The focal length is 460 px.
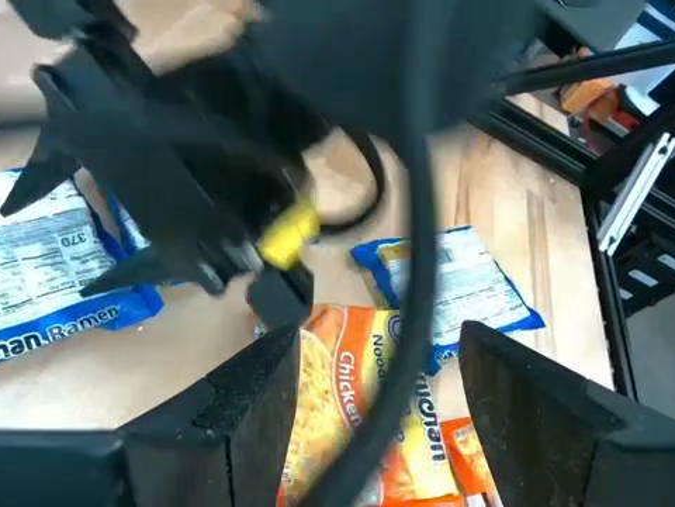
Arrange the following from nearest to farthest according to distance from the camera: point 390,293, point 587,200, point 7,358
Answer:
point 7,358 < point 390,293 < point 587,200

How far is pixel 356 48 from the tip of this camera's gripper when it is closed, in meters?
0.071

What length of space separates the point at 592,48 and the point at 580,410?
3.137 ft

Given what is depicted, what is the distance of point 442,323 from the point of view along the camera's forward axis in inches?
13.13

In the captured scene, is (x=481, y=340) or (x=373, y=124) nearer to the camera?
(x=481, y=340)

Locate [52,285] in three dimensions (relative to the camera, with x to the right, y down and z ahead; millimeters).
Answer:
(-151, 17, 238)

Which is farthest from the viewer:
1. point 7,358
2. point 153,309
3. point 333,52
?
point 153,309

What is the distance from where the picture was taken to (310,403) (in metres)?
0.264

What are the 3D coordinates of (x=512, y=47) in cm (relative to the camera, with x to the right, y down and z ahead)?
(4.4, -5.2, 11.4)

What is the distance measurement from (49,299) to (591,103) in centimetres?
334.4

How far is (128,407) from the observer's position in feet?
0.817

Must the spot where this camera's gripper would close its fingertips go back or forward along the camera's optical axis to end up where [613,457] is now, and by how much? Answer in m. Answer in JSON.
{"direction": "back", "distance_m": 0.055}

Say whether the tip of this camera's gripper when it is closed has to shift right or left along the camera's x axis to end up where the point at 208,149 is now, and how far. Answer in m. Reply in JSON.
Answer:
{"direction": "left", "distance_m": 0.052}

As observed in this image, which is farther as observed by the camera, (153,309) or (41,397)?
(153,309)

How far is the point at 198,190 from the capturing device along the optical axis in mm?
148

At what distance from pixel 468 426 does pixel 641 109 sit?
10.149 ft

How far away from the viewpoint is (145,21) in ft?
1.438

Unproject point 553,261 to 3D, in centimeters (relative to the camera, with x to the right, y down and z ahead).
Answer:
(23.6, 0.9, 49.7)

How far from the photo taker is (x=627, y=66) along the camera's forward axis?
1.640 ft

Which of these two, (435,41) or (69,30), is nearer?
(435,41)

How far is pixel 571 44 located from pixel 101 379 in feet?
3.056

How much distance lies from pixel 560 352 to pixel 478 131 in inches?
11.94

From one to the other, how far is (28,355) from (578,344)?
0.445 metres

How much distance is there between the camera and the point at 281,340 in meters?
0.093

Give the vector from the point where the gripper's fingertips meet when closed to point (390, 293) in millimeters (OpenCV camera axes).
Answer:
(31, 10, 240)

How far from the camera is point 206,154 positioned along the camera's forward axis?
14.9 cm

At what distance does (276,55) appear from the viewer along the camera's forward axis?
11.9cm
